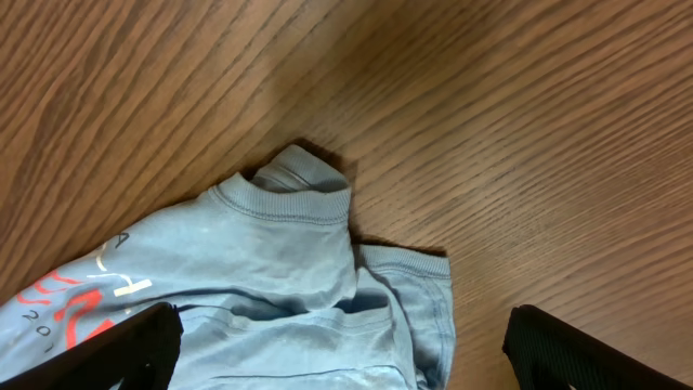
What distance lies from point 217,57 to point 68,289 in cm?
19.6

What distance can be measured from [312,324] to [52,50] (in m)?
0.219

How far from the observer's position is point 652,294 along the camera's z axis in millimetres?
243

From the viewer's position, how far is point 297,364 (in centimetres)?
25.6

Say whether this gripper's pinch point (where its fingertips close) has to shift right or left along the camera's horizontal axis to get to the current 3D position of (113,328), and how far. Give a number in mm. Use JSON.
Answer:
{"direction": "left", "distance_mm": 50}

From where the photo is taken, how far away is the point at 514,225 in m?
0.220

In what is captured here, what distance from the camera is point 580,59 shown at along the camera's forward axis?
171 mm

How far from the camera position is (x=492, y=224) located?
0.221 metres

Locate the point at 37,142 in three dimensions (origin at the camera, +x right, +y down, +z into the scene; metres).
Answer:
(-0.182, -0.030, 0.207)

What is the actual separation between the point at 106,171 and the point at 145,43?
3.40 inches

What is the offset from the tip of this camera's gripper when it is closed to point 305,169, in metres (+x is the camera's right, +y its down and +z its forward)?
(-0.022, -0.049, 0.111)

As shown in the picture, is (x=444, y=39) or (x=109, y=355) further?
(x=444, y=39)

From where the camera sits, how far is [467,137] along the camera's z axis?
19.3cm

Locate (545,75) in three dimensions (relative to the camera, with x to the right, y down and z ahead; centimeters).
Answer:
(10.1, -5.9, 17.5)

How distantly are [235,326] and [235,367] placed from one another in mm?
38

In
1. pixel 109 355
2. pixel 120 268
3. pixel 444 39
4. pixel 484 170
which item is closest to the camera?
pixel 109 355

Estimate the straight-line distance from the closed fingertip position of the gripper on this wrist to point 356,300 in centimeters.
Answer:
14.9

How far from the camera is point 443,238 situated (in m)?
0.228

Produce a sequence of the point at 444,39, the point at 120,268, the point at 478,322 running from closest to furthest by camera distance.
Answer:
the point at 444,39
the point at 120,268
the point at 478,322

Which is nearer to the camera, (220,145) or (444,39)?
(444,39)

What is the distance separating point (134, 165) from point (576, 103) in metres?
0.252

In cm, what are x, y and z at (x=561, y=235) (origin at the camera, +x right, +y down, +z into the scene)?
(13.9, 2.7, 22.2)

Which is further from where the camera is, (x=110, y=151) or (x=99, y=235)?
(x=99, y=235)

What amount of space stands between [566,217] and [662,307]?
0.116m

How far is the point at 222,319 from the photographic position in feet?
0.794

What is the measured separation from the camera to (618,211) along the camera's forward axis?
212 millimetres

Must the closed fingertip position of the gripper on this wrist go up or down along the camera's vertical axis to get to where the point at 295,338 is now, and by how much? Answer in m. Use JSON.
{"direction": "down", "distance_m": 0.066}
